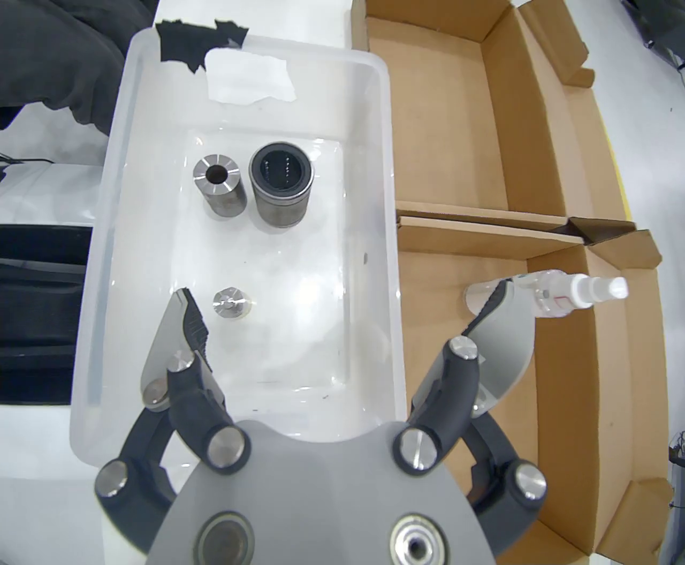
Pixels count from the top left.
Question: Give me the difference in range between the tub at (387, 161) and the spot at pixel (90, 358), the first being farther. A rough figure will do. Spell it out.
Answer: six centimetres

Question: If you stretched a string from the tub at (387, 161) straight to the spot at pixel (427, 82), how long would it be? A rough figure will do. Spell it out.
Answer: twenty-four centimetres

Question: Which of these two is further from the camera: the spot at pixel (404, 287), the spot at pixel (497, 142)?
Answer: the spot at pixel (497, 142)

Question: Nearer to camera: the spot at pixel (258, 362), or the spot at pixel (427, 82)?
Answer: the spot at pixel (258, 362)

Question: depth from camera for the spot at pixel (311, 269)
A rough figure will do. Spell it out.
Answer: twenty-seven centimetres

